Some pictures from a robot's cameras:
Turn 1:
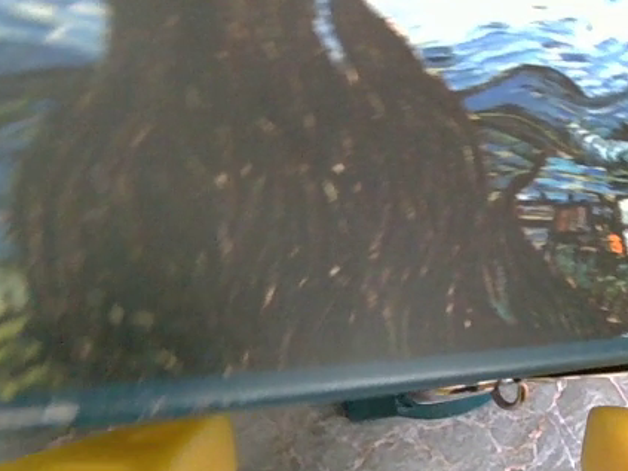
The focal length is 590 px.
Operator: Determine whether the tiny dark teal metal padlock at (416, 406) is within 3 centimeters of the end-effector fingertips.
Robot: Nope.
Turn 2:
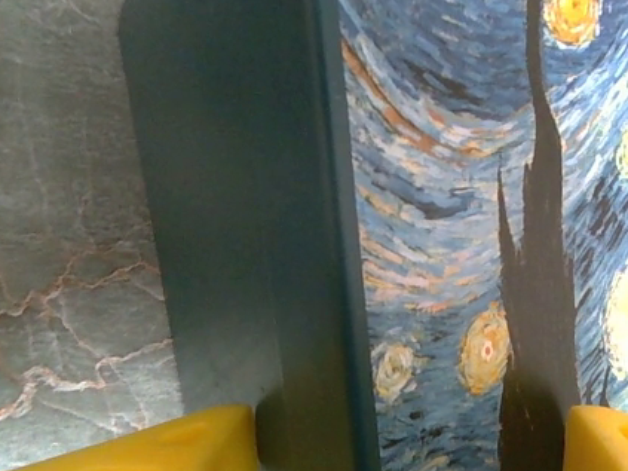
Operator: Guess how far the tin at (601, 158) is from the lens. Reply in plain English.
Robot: The tin at (601, 158) sits about 8.5 centimeters away.
